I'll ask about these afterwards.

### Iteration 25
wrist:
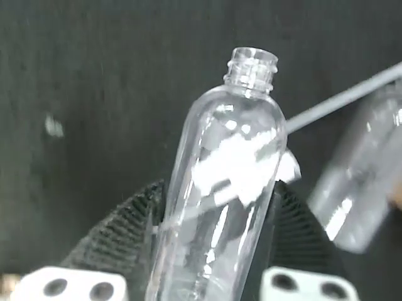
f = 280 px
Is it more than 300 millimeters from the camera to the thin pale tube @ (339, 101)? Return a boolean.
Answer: False
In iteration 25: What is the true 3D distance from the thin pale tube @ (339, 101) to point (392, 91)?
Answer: 28 millimeters
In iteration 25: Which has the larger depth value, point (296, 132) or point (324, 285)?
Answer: Point (296, 132)

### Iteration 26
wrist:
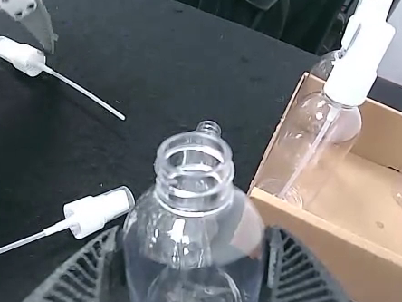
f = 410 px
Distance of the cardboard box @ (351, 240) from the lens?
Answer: 240 millimeters
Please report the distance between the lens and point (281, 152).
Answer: 288 millimeters
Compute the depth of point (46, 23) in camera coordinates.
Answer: 328 millimeters

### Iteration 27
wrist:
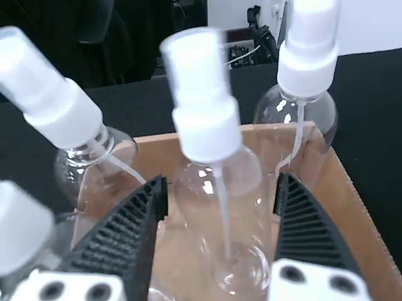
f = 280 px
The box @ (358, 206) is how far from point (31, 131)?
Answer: 303 millimeters

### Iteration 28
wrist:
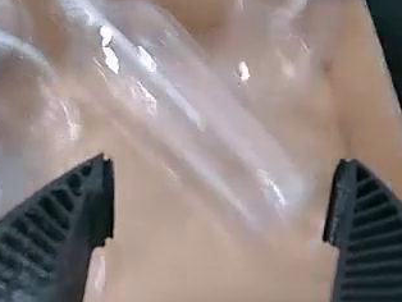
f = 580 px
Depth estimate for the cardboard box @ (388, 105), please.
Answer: 187 millimeters

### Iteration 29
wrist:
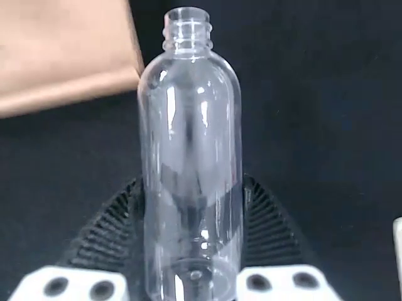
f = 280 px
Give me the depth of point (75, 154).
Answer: 225 millimeters

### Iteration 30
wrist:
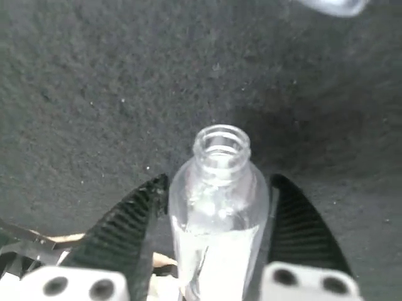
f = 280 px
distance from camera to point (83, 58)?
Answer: 110 millimeters
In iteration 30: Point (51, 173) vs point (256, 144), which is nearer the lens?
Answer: Point (256, 144)
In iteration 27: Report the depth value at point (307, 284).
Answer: 73 millimeters
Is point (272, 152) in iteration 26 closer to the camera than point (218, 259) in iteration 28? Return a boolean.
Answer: False
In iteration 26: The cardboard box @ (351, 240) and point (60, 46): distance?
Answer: 314 millimeters
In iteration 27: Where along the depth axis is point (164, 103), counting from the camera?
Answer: 288 millimeters
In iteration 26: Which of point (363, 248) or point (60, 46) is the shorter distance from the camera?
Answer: Point (363, 248)
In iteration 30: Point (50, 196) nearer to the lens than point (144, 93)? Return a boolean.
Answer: False
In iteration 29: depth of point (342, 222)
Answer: 243 millimeters
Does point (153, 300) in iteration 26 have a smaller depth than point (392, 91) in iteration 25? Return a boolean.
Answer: True
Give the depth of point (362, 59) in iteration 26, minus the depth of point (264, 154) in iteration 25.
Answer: 120 millimeters
